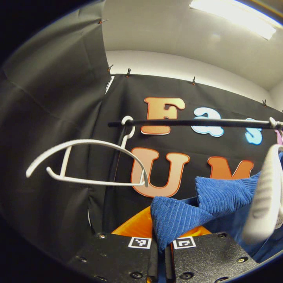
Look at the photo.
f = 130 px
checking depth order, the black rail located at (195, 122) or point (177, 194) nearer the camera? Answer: the black rail located at (195, 122)
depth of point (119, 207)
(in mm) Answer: 645 mm
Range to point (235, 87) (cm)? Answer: 147.5 cm
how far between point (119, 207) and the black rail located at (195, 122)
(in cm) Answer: 68.5 cm
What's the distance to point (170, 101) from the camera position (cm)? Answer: 81.6 cm
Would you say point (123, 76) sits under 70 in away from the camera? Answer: yes
